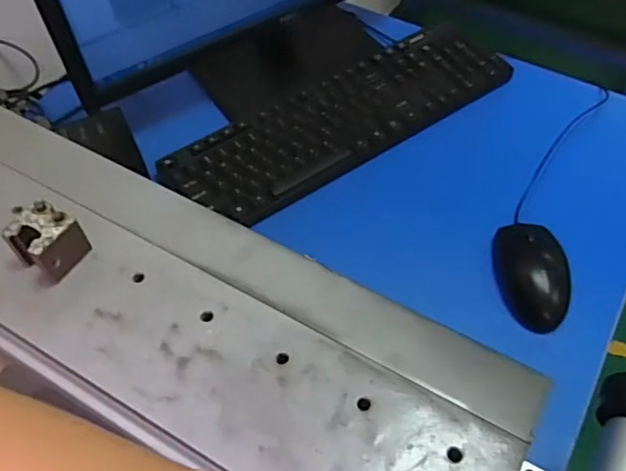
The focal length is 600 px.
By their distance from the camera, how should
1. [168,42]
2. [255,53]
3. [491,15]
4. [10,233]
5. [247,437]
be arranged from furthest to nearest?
1. [491,15]
2. [255,53]
3. [168,42]
4. [10,233]
5. [247,437]

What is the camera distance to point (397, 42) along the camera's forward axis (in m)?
0.733

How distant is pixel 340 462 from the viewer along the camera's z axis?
295mm

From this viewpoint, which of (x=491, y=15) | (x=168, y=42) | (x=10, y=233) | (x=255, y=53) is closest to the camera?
(x=10, y=233)

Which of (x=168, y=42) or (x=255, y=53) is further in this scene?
(x=255, y=53)

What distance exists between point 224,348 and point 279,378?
0.036 metres

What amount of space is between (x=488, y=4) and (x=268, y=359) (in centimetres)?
149.8

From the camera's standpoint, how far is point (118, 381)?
1.038 ft

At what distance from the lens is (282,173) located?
63.1 centimetres

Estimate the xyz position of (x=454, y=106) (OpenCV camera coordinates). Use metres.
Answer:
(0.162, -0.147, 0.684)

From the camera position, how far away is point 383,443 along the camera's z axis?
298 millimetres

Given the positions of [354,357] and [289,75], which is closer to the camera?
[354,357]

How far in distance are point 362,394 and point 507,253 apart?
0.312m

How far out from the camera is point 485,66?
0.700 m

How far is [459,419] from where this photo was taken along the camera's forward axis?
11.83 inches

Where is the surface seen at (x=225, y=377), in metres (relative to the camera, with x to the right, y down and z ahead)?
(-0.047, 0.075, 0.317)

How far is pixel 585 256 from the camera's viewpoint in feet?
2.041

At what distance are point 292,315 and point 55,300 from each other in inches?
5.37

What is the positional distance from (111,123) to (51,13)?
0.470 feet

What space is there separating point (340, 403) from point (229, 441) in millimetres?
59

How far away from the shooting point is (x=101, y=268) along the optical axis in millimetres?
356

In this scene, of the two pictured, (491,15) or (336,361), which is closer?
(336,361)

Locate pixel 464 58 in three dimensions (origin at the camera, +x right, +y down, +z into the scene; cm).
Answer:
(17.9, -20.8, 70.7)
